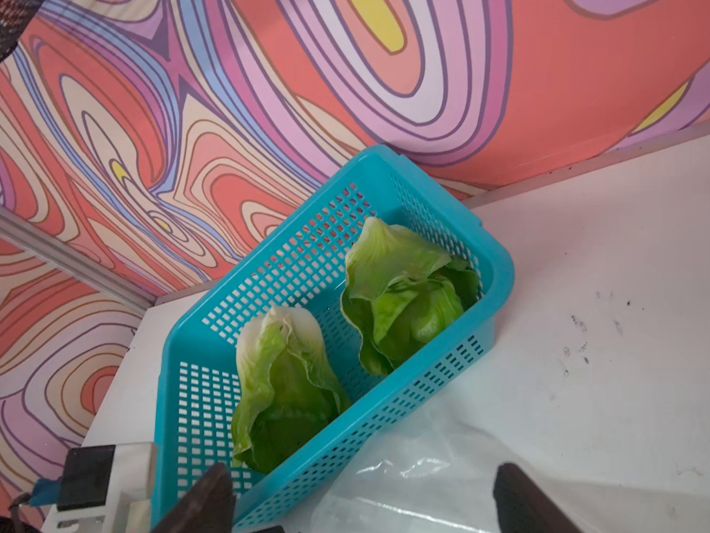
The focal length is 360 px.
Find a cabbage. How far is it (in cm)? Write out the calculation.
Pixel: (410, 290)
Opposite edges: (348, 321), (439, 246)
Size in the image = sqrt((439 - 348)**2 + (321 - 246)**2) = 118 px
Actual size ~ 9.0 cm
Depth = focal length * actual size / size in the image = 360 * 9.0 / 118 = 27.5 cm
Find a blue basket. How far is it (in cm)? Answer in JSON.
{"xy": [290, 272], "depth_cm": 46.5}
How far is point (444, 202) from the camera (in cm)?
31.1
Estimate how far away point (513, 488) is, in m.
0.085
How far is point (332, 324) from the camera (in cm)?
46.7
